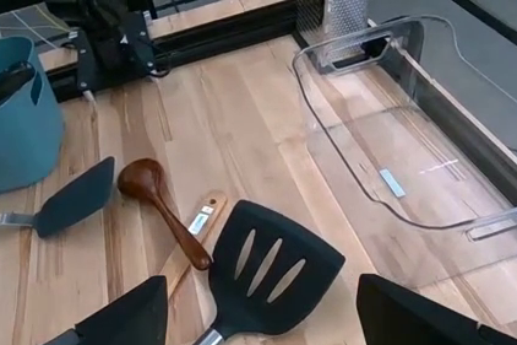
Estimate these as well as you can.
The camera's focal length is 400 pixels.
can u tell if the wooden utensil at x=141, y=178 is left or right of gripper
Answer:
left
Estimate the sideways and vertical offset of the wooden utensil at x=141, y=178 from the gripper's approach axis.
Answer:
left 11.8 cm, down 6.4 cm
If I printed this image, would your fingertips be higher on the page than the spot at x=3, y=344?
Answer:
yes
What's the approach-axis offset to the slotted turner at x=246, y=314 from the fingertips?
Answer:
20.7 cm
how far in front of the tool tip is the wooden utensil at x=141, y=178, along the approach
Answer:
36.4 cm
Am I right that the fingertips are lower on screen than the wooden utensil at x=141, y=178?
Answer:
yes
